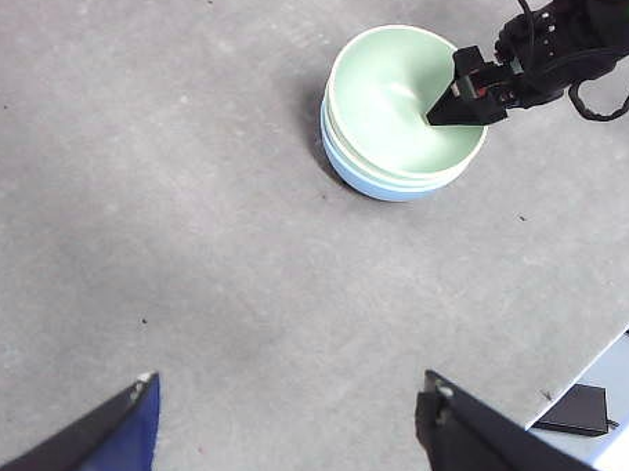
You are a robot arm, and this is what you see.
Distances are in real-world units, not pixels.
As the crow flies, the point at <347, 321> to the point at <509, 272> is 6.2 inches.
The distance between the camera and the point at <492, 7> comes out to 28.1 inches.
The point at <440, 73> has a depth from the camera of 22.3 inches.
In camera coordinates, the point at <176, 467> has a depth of 17.7 inches.
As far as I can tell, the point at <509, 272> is 22.2 inches from the camera.
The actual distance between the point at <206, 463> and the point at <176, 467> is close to 0.9 inches.
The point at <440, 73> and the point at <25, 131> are 14.6 inches apart.
